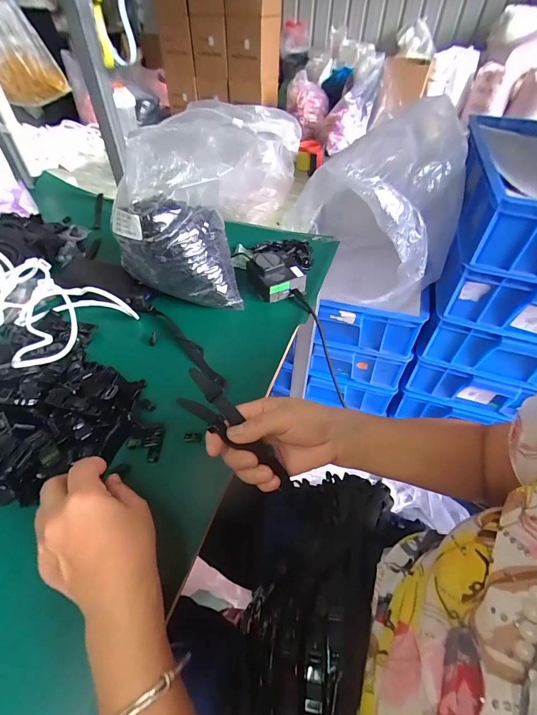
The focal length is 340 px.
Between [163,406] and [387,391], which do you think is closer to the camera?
[163,406]

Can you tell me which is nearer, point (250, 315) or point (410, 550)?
point (410, 550)

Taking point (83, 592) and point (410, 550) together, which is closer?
point (83, 592)

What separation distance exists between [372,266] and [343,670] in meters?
0.947

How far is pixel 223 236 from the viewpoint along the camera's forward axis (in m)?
0.509

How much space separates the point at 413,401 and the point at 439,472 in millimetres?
707

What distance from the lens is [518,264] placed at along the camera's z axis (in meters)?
0.655

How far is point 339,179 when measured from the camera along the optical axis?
689mm

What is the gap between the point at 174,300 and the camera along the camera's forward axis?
521 mm

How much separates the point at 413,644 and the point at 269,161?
1.013 m

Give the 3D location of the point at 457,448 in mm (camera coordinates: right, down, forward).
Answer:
(193, 93, 347)

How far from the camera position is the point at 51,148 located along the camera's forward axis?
119.7 cm

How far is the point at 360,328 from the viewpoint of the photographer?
0.854 meters

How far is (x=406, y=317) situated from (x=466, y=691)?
688 mm

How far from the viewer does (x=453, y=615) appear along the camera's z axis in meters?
0.244

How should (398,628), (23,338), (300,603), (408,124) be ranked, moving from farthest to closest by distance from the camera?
1. (408,124)
2. (23,338)
3. (300,603)
4. (398,628)

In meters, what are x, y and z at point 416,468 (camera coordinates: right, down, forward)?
(0.148, 0.112, 0.341)

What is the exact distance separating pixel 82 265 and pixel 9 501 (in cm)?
40.4

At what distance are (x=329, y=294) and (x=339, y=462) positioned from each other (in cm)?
85.0

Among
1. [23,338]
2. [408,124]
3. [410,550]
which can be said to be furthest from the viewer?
[408,124]

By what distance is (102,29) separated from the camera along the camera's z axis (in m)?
0.560

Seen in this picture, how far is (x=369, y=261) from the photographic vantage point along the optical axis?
100.6 centimetres

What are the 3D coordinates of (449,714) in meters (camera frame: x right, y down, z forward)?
(0.111, 0.221, 0.210)
